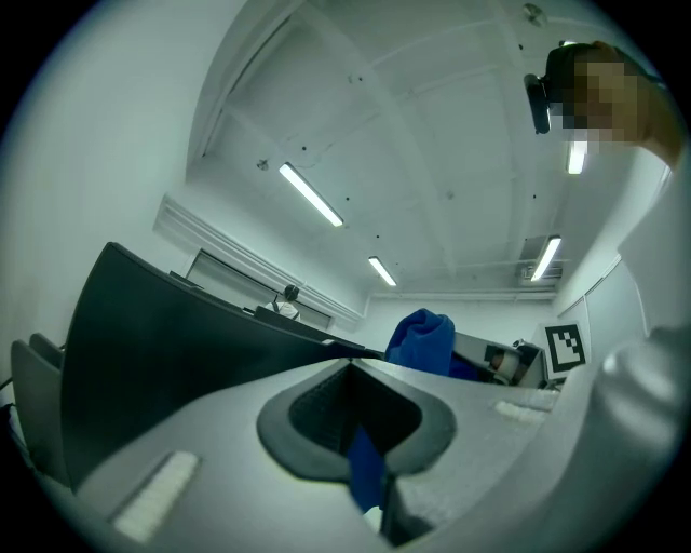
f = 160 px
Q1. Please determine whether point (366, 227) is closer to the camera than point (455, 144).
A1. Nope.

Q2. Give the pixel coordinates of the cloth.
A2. (422, 339)

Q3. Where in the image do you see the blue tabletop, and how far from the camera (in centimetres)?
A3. I can't see the blue tabletop here.

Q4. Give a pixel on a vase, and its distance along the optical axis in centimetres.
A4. This image doesn't seem to have a vase in it.

